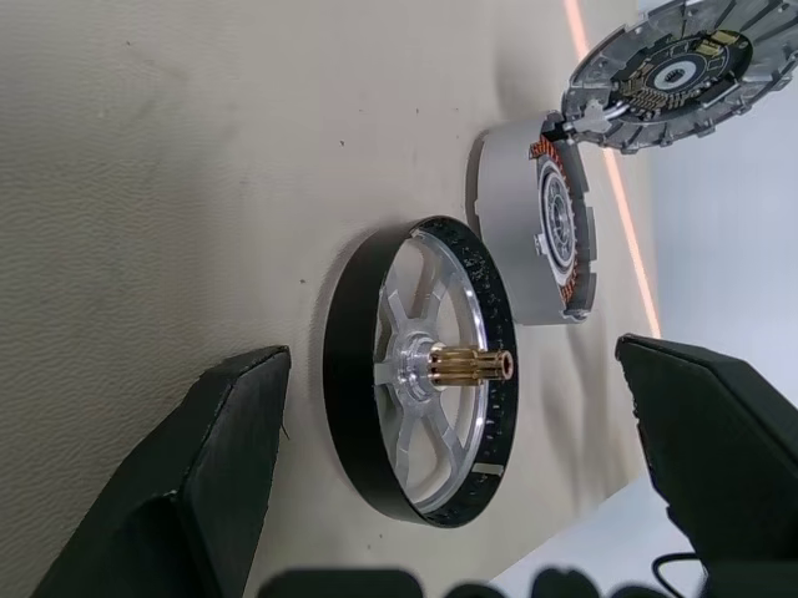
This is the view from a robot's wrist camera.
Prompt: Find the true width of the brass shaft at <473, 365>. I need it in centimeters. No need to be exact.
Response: 1 cm

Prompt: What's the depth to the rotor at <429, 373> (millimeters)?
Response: 135 mm

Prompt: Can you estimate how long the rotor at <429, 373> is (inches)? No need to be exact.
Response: 3 in

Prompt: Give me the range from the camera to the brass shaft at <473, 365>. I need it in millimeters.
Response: 132 mm

